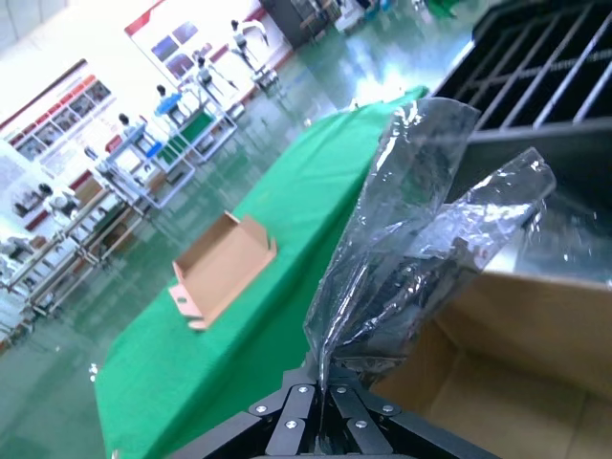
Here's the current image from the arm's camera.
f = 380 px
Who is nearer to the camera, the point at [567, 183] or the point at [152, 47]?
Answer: the point at [567, 183]
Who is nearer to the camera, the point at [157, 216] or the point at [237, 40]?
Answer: the point at [157, 216]
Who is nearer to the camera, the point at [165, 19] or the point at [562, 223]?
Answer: the point at [562, 223]
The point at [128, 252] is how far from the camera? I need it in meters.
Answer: approximately 5.70 metres
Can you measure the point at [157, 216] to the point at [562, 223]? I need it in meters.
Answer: approximately 6.37 metres
